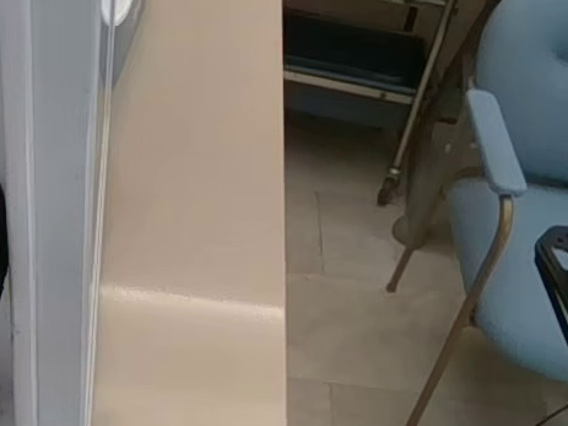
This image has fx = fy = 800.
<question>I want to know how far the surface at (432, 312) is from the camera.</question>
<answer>194.0 centimeters</answer>
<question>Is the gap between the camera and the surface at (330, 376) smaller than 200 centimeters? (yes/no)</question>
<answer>yes</answer>
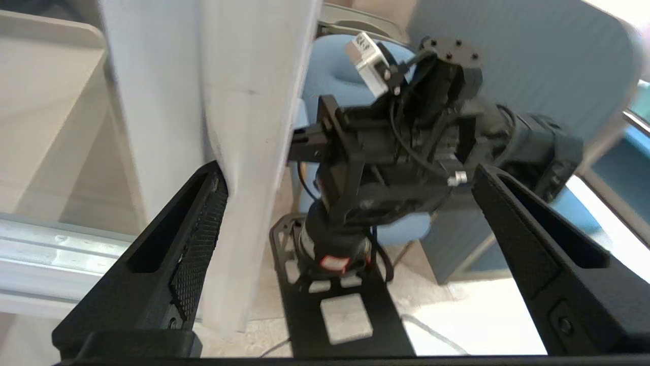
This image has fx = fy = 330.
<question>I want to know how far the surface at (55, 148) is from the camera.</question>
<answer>43.7 centimeters</answer>
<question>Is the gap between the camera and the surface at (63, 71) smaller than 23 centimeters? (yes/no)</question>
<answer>no</answer>
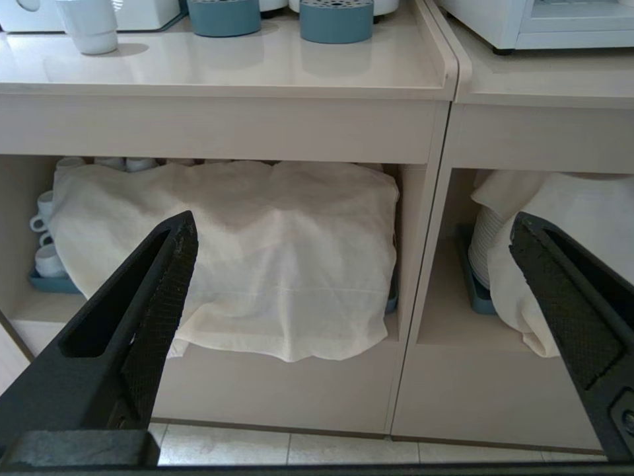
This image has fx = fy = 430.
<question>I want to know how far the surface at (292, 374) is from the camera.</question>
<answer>91.9 centimeters</answer>
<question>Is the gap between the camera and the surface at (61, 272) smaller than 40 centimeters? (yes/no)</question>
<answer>no</answer>
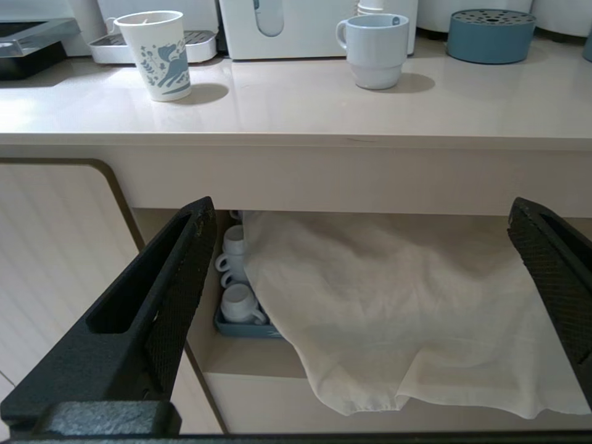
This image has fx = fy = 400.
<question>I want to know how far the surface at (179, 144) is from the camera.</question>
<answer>45.0 centimeters</answer>
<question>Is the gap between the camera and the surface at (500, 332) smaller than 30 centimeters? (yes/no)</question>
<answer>no</answer>
